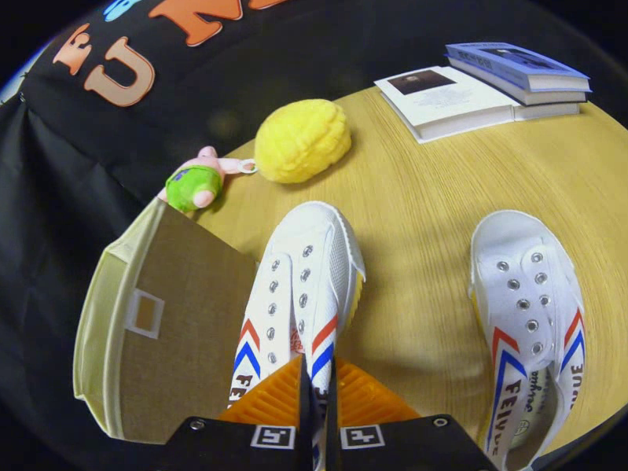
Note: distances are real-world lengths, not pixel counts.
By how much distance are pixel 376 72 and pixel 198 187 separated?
1.793 ft

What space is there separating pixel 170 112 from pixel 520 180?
92.3cm

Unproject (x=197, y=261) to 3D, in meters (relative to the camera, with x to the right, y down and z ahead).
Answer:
(-0.116, 0.028, 0.238)

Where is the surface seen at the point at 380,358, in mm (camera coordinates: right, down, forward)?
(57, 119, 190)

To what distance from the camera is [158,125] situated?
699mm

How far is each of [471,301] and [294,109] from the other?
1.171 ft

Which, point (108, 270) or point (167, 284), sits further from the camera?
point (108, 270)

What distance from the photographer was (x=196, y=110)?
2.185 feet

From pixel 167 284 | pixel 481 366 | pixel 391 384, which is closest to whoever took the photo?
pixel 481 366

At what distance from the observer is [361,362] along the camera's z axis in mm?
197

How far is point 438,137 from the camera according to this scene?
304 mm

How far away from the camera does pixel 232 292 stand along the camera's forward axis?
0.27m

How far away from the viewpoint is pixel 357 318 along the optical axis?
8.95 inches

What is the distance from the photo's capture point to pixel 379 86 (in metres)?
0.43

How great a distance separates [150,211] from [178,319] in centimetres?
12.1

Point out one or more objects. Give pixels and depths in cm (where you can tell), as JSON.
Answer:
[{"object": "shoe", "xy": [302, 291]}, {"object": "storage box", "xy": [156, 330], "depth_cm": 16.1}]

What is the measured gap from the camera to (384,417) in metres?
0.07

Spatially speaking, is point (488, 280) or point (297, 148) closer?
point (488, 280)
